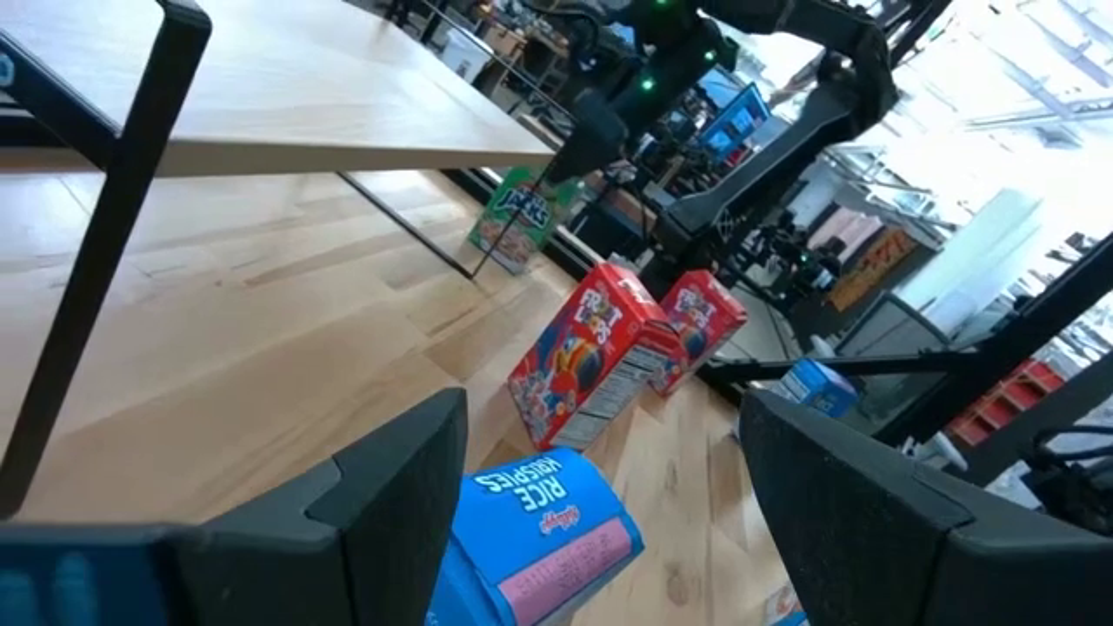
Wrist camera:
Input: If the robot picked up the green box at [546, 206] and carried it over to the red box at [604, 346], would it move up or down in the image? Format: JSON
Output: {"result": "down"}
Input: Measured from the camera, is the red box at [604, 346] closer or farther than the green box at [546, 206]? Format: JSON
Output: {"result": "closer"}
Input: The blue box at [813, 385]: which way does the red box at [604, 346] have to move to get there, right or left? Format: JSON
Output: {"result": "right"}
